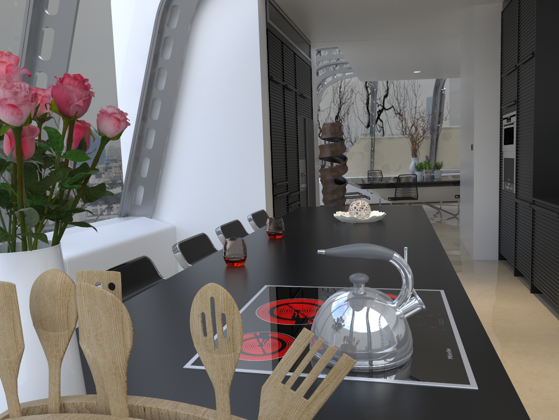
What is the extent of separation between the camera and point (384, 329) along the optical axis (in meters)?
0.96

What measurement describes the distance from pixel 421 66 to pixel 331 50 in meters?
1.80

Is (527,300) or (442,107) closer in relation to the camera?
(527,300)

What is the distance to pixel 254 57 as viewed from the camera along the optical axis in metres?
4.58

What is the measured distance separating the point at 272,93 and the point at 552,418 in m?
3.69

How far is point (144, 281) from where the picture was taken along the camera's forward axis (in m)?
2.11

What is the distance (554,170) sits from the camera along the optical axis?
164 inches

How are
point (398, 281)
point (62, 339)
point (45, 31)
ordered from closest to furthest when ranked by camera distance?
point (62, 339) → point (398, 281) → point (45, 31)

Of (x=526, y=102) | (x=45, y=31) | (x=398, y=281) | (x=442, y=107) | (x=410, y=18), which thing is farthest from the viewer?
(x=442, y=107)

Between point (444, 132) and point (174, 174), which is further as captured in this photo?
point (444, 132)

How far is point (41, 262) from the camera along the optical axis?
0.77 metres

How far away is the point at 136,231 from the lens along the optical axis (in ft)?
14.6

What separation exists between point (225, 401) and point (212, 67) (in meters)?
4.54

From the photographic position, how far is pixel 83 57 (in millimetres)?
3800

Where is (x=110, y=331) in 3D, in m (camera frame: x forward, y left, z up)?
(0.49, 0.17, -0.12)

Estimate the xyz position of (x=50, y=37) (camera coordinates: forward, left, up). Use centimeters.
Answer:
(342, 162, 122)

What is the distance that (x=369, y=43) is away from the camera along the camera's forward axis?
7099 millimetres

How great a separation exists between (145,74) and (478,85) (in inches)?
144

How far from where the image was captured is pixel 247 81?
182 inches

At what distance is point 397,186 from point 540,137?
15.9ft

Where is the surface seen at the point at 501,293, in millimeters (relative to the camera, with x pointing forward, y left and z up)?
(4330, -1990, -750)

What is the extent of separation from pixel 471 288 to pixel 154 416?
4476mm

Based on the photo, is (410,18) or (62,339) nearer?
(62,339)
